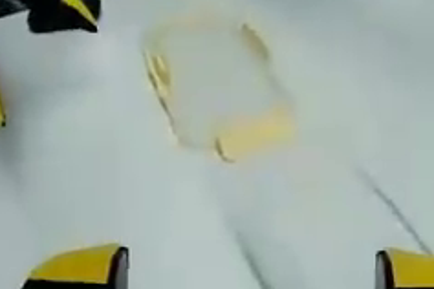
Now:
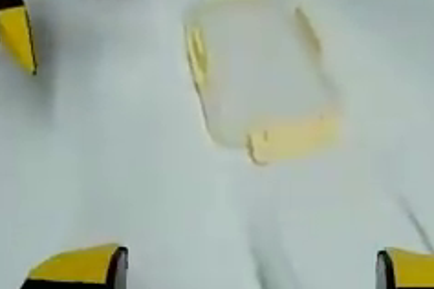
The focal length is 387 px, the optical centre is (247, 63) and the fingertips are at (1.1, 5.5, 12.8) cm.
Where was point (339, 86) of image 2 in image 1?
[292, 89]
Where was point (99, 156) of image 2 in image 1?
[79, 177]
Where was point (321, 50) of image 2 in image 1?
[271, 59]
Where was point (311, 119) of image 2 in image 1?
[271, 119]
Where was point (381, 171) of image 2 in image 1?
[344, 155]
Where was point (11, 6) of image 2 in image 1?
out of view
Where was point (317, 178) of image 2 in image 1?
[285, 167]
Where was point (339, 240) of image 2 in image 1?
[317, 218]
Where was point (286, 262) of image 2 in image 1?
[270, 243]
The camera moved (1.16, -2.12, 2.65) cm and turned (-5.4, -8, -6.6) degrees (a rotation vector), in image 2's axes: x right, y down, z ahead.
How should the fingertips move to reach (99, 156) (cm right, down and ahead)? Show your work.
In image 1: (79, 177)
Lens distortion: large, but it has little effect on this depth
Corrected for the turn = (79, 177) rotated by (5.4, 8, 6.6) degrees = (134, 118)
Disparity in y = 118 - 156 = -38 px
Pixels from centre = 118 - 63 = 55 px
Depth = (focal length * move down - pixels from centre * move ahead) / disparity = (387 * (-2.12) - 55 * 2.65) / (-38) = (-820.44 - 145.75) / (-38) = -966.19 / (-38) = 25.4 cm
Right of the camera ≈ -10.4 cm
Down from the camera ≈ 6.5 cm
From the fingertips = (right, down, depth) - fingertips = (-10.4, 6.5, 25.4) - (1.1, 5.5, 12.8) = (-11.5, 1.0, 12.6) cm
Would closing now pinch that exact spot? no
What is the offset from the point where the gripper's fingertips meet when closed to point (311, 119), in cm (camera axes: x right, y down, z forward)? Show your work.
In image 1: (271, 119)
Lens distortion: small
Corrected for the turn = (271, 119) rotated by (5.4, 8, 6.6) degrees = (321, 88)
Disparity in y = 88 - 119 = -31 px
Pixels from centre = 88 - 63 = 25 px
Depth = (focal length * move down - pixels from centre * move ahead) / disparity = (387 * (-2.12) - 25 * 2.65) / (-31) = (-820.44 - 66.25) / (-31) = -886.69 / (-31) = 28.6 cm
Right of the camera ≈ 4.9 cm
Down from the camera ≈ 4.2 cm
From the fingertips = (right, down, depth) - fingertips = (4.9, 4.2, 28.6) - (1.1, 5.5, 12.8) = (3.8, -1.3, 15.8) cm
Would closing now pinch that exact spot? no
